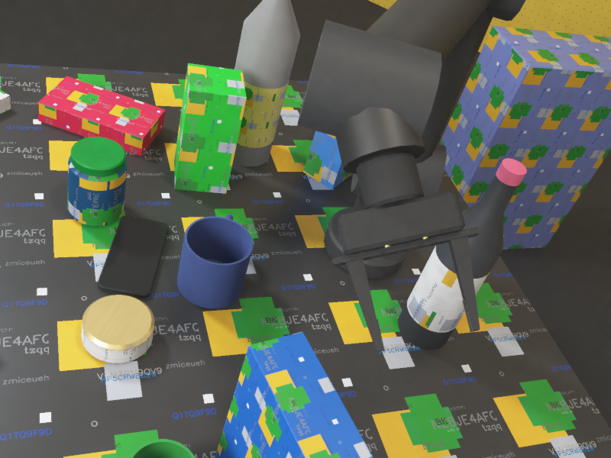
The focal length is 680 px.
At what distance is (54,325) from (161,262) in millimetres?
174

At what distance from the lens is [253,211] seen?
1.081 meters

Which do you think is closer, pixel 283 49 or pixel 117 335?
pixel 117 335

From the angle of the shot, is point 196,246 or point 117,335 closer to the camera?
point 117,335

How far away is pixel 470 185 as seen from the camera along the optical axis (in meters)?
1.984

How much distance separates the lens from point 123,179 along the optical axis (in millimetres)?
945

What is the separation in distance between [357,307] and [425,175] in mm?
214

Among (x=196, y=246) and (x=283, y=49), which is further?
(x=283, y=49)

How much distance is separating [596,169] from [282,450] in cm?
179.5

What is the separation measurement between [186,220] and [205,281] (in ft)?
0.575

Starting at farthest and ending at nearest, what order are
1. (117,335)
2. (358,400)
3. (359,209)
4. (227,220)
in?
(359,209)
(227,220)
(358,400)
(117,335)

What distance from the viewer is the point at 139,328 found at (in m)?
0.825

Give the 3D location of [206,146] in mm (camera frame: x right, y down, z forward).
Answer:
(-148, -124, 1024)

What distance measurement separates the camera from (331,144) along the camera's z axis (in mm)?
1122

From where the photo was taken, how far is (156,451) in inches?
26.70

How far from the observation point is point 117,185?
939 mm

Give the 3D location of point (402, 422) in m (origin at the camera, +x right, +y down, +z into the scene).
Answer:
(0.122, 0.243, 0.860)

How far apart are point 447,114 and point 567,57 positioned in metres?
1.104

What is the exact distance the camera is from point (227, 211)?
1.066 m

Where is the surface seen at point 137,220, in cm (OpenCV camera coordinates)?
(-24.3, -1.2, 99.3)

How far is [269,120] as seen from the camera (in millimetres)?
1107

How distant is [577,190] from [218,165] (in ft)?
4.836

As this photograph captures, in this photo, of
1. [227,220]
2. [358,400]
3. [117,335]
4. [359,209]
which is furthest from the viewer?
[359,209]
